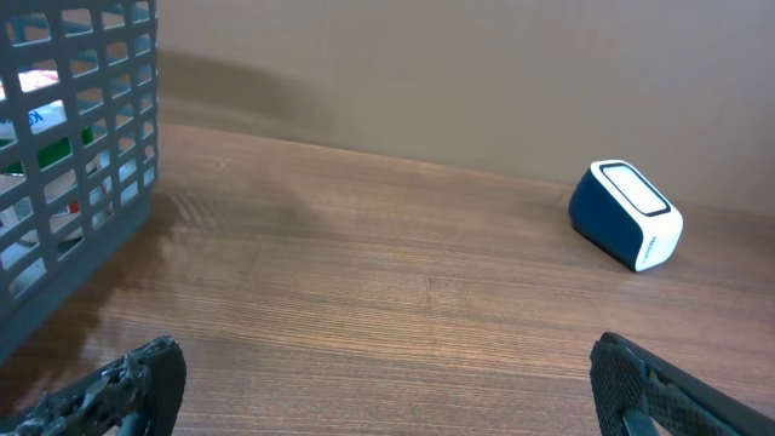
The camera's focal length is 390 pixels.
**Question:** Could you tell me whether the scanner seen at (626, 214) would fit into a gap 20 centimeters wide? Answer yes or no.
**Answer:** Yes

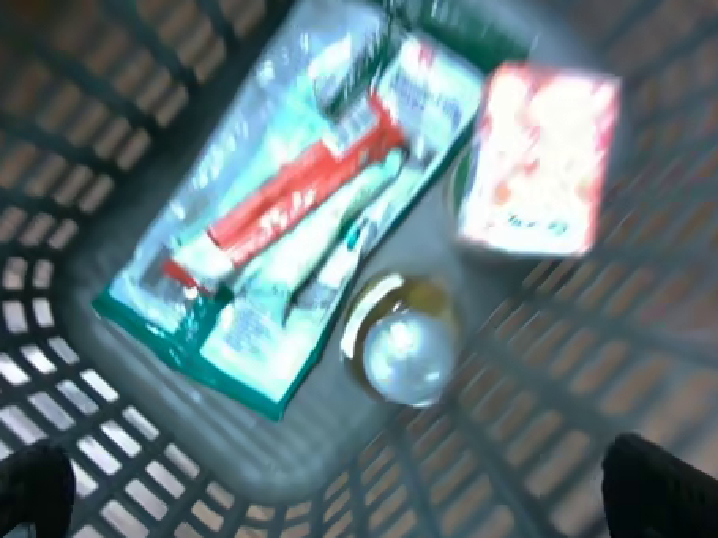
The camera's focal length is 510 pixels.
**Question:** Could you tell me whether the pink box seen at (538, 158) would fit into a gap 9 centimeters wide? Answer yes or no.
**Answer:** Yes

